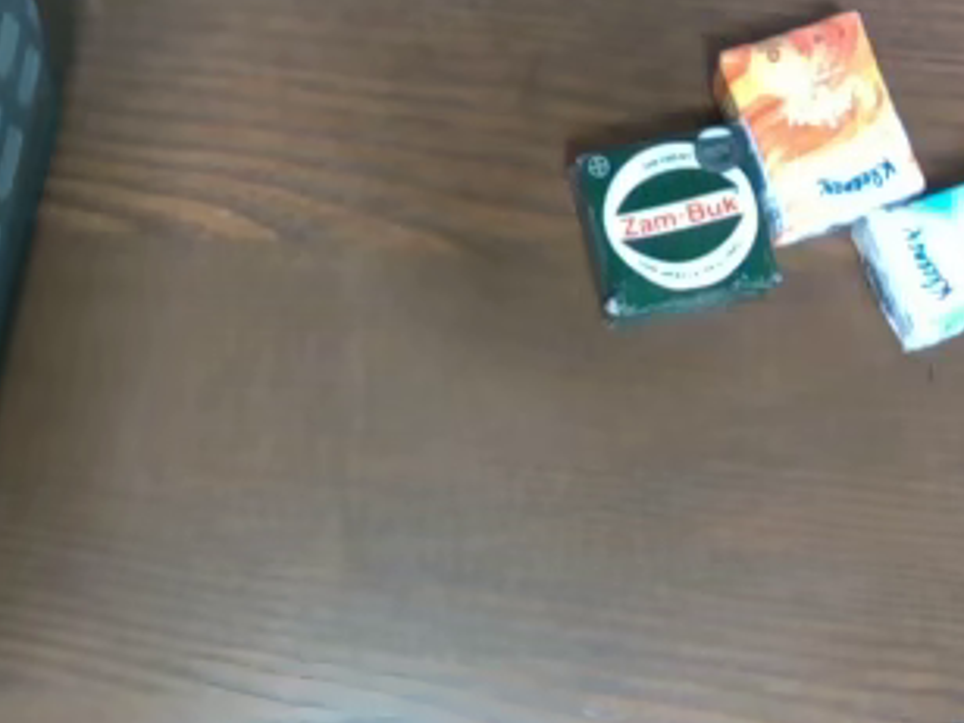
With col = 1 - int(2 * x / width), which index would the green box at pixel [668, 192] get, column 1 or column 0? Column 0.
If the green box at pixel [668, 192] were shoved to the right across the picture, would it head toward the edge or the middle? The edge.
